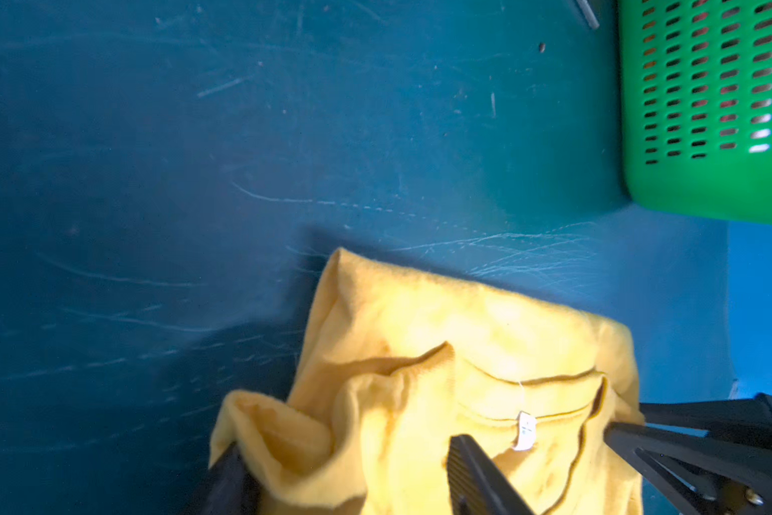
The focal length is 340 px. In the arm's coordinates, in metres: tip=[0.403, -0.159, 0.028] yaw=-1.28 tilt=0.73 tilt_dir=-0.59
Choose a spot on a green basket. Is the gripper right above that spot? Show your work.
Green basket: at (731, 24)
Spot straight below the gripper: (356, 432)
Offset right in the image ≈ 0.208 m
Offset up in the image ≈ 0.153 m
Image right, in the arm's axes = (cos(yaw), sin(yaw)) = (cos(-1.28), sin(-1.28)) = (0.287, -0.958)
Image up, in the arm's axes = (-sin(yaw), cos(yaw)) = (0.958, 0.287)
Move = offset right * image right + offset up * image up = 0.208 * (0.287, -0.958) + 0.153 * (0.958, 0.287) = (0.206, -0.155) m
Goal = tip + move = (0.403, -0.159) + (0.206, -0.155) = (0.609, -0.314) m
Length of the move = sqrt(0.206^2 + (-0.155)^2) = 0.258 m
Lined up (within 0.02 m)? 0.258 >= 0.02, so no
